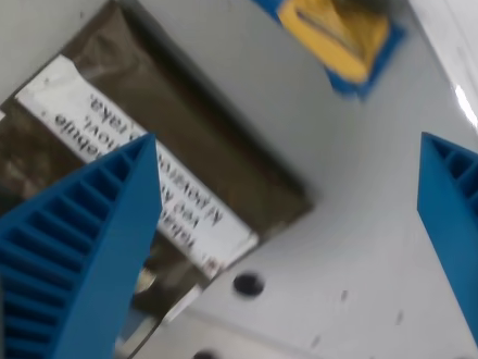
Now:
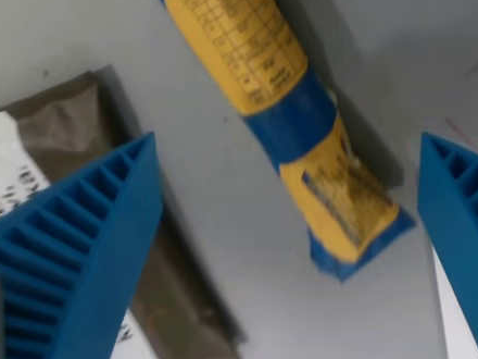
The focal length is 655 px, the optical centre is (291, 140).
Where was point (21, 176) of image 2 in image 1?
[92, 105]
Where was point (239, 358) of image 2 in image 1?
[311, 206]
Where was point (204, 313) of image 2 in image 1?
[271, 177]
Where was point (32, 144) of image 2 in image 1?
[90, 75]
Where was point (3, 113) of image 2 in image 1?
[61, 57]
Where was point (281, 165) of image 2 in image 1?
[278, 13]
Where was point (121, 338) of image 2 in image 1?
[214, 220]
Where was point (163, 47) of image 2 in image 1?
out of view
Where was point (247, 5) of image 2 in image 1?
out of view
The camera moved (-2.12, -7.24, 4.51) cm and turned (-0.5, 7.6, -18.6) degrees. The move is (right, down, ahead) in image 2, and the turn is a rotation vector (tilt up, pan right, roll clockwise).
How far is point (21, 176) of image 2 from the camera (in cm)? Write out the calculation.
In image 1: (92, 105)
Lens distortion: small
Corrected for the turn = (92, 105) rotated by (0.5, -7.6, 18.6) degrees = (18, 18)
Shift in y = 18 - 176 = -158 px
Pixels from centre = 18 - 140 = -122 px
Depth = (focal length * move down - pixels from centre * move ahead) / shift = (655 * (-7.24) - (-122) * 4.51) / (-158) = (-4742.2 - (-550.22)) / (-158) = -4191.98 / (-158) = 26.5 cm
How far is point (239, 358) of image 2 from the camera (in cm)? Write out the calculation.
In image 1: (311, 206)
Lens distortion: small
Corrected for the turn = (311, 206) rotated by (0.5, -7.6, 18.6) degrees = (204, 190)
Shift in y = 190 - 358 = -168 px
Pixels from centre = 190 - 140 = 50 px
Depth = (focal length * move down - pixels from centre * move ahead) / shift = (655 * (-7.24) - 50 * 4.51) / (-168) = (-4742.2 - 225.5) / (-168) = -4967.7 / (-168) = 29.6 cm
